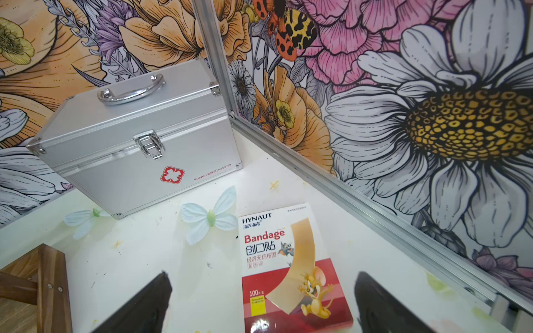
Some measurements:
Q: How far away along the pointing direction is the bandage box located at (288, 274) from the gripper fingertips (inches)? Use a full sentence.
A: The along-axis distance from the fingertips to the bandage box located at (288, 274) works out to 3.0 inches.
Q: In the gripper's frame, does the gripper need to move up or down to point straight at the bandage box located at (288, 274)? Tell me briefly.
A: Move the gripper down.
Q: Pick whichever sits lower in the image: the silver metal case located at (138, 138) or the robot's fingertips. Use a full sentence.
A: The robot's fingertips are lower in the image.
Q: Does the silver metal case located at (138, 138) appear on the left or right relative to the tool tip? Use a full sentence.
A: The silver metal case located at (138, 138) lies to the gripper's left.
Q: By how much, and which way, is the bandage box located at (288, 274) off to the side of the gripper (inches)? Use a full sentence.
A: The left/right displacement of the bandage box located at (288, 274) relative to the tool tip is 1.1 inches to the right.
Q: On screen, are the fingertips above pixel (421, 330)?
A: Yes.
